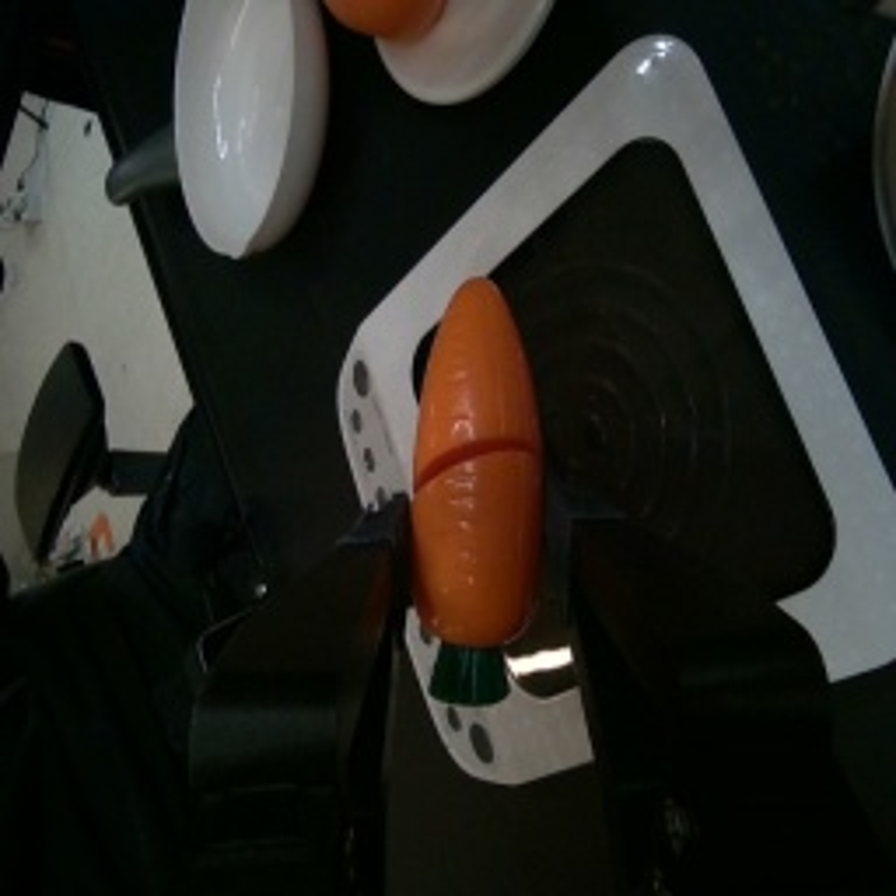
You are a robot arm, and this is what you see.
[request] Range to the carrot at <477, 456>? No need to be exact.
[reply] 5 inches
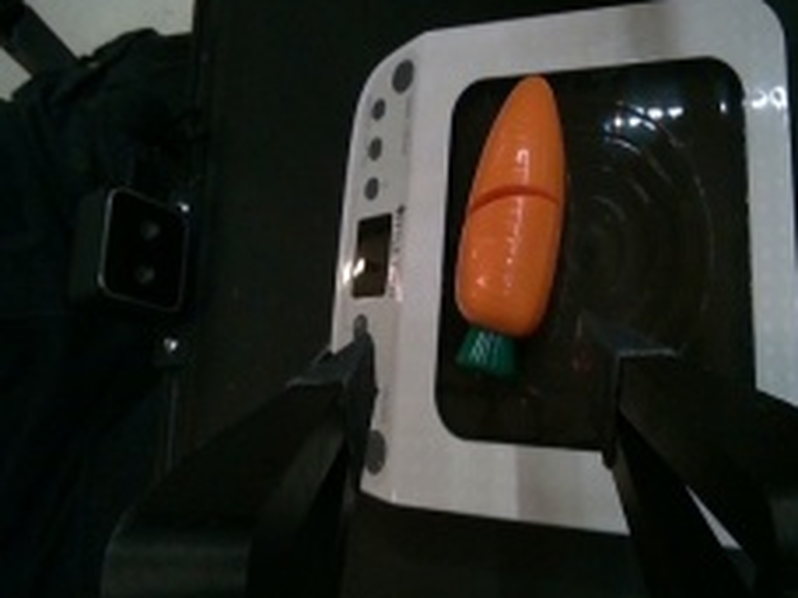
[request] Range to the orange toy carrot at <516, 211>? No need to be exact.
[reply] 8 inches
